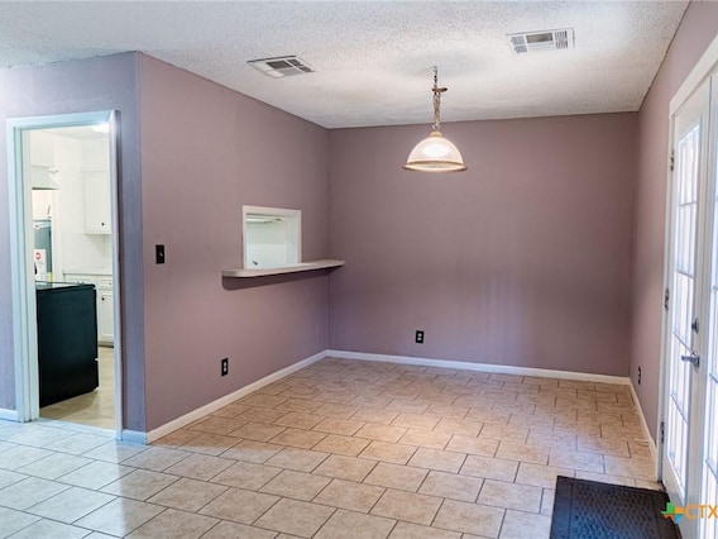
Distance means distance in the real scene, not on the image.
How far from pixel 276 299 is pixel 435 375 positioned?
169 centimetres

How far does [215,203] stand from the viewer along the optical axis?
411cm

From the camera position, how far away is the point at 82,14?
277cm

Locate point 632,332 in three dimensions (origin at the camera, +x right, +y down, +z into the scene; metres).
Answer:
(2.34, 0.54, 4.64)

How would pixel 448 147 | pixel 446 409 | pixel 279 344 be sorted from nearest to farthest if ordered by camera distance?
pixel 448 147
pixel 446 409
pixel 279 344

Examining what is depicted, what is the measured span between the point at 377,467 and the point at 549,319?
8.82 ft

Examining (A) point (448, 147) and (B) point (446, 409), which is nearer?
(A) point (448, 147)

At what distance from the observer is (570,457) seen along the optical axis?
332 centimetres

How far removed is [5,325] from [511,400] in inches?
152

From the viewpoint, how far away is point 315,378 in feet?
16.7

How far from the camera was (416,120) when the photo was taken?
537 cm

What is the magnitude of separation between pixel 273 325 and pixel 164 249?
157 cm

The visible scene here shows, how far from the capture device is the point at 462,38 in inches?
121

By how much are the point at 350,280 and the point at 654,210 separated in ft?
10.5

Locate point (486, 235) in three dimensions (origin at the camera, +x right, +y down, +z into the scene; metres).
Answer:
(1.24, -0.33, 5.32)

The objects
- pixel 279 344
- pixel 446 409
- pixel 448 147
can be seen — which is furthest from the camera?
pixel 279 344

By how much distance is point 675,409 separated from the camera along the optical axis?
2675 mm

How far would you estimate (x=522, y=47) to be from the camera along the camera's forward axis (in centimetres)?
322

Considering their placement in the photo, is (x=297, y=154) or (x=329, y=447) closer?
(x=329, y=447)

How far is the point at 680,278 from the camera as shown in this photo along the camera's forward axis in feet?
8.64

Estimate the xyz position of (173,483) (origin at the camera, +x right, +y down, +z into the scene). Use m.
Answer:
(-1.00, 1.16, 2.96)

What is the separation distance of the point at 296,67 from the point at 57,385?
311cm

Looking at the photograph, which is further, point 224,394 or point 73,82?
point 224,394
